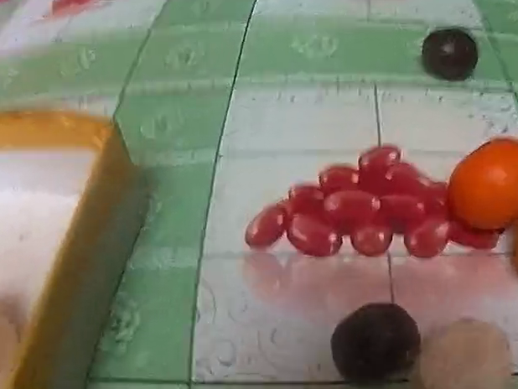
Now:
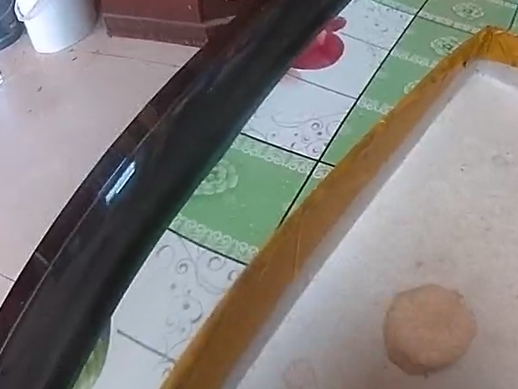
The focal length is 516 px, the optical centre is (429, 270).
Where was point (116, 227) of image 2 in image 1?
out of view
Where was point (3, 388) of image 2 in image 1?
out of view
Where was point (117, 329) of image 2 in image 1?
out of view
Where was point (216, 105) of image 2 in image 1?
out of view
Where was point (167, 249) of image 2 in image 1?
out of view
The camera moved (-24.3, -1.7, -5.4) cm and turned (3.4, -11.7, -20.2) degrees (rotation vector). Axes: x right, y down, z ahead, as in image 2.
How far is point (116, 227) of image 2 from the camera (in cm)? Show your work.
Match in image 1: out of view, so can't triangulate
Depth ≈ 17.4 cm
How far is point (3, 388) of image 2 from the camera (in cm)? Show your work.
Match in image 1: out of view, so can't triangulate
Depth ≈ 13.5 cm
